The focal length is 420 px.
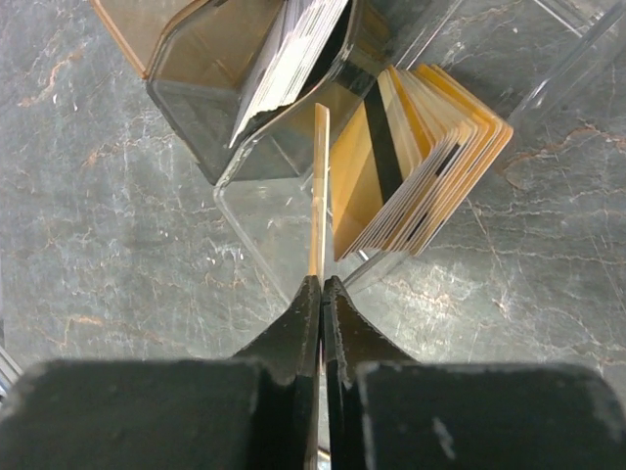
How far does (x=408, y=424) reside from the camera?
31 millimetres

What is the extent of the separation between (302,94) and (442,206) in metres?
0.079

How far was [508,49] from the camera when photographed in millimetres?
179

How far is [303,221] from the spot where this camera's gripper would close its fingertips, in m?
0.115

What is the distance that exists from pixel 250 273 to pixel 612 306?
21.0cm

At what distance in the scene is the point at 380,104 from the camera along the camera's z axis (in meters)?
0.197

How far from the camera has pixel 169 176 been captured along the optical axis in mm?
341

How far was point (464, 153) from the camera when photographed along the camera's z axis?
15.2 cm

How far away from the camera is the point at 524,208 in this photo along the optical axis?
18.2cm

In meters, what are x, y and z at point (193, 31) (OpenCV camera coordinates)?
(-0.067, -0.114, 0.239)

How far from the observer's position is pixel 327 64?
180 millimetres

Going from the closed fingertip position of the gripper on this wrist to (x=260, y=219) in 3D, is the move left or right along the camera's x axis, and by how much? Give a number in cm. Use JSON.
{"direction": "left", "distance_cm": 3.8}

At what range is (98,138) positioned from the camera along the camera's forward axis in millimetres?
404

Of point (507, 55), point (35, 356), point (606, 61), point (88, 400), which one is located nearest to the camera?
point (88, 400)

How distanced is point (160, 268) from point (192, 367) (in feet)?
1.151

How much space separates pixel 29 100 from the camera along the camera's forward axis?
1.611ft

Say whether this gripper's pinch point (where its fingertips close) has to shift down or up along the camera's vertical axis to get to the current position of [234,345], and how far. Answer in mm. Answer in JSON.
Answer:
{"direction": "down", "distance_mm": 64}

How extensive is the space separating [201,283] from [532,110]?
255mm

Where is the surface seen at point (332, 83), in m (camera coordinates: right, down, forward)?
(0.009, -0.069, 0.192)

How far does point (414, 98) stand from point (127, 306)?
0.339 metres

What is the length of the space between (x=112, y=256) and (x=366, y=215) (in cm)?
31.8

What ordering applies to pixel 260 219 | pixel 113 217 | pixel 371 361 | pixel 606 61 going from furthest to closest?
pixel 113 217 > pixel 260 219 > pixel 606 61 > pixel 371 361

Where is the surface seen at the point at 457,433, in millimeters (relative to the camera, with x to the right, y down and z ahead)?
(11, 14, 30)

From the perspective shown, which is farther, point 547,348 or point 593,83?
point 547,348

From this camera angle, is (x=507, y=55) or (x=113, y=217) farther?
(x=113, y=217)

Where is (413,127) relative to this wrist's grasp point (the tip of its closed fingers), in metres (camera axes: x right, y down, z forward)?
(0.037, -0.061, 0.022)
